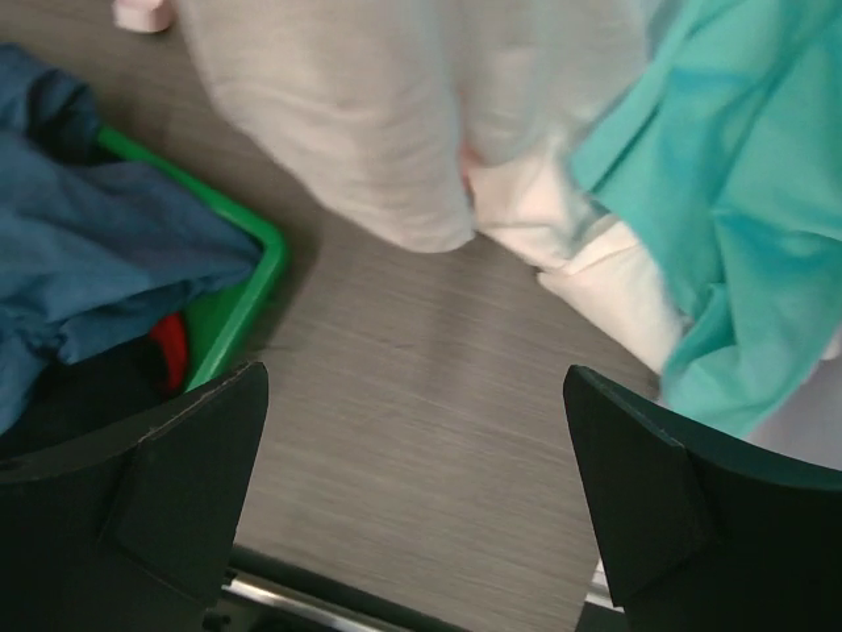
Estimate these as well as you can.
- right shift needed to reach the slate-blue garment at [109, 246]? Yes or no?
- no
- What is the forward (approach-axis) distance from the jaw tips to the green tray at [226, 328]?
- 0.123 m
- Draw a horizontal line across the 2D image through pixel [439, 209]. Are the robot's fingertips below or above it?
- below
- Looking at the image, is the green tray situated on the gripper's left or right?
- left
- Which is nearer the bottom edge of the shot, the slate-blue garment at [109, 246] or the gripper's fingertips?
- the gripper's fingertips
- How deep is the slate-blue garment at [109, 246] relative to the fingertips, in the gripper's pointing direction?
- 0.119 m
